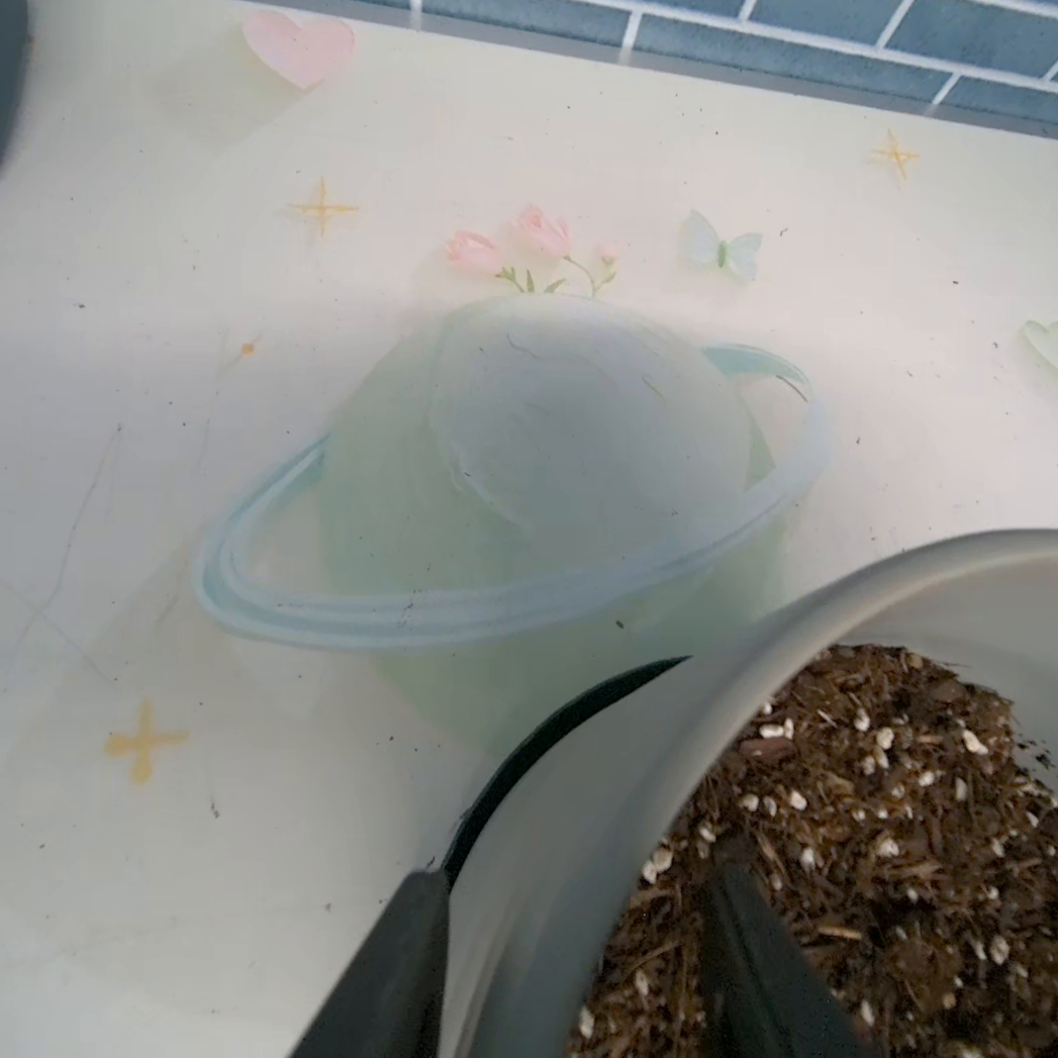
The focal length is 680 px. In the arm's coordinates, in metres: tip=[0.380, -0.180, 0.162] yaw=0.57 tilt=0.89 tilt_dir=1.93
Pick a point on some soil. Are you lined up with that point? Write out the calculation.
Soil: pixel (984, 934)
Spot straight below the gripper: (576, 880)
Error right in the image: about 0.098 m
Error up in the image: about -0.015 m
Image right, in the arm's axes = (cos(yaw), sin(yaw)) = (cos(0.57), sin(0.57)) = (0.842, 0.540)
Image up, in the arm's axes = (-sin(yaw), cos(yaw)) = (-0.540, 0.842)
Move = error right * image right + error up * image up = 0.098 * (0.842, 0.540) + (-0.015) * (-0.540, 0.842) = (0.091, 0.040) m
Target = tip + move = (0.380, -0.180) + (0.091, 0.040) = (0.471, -0.140) m
Distance to move = sqrt(0.091^2 + 0.040^2) = 0.099 m
Lined up (within 0.02 m)? 0.099 >= 0.02, so no
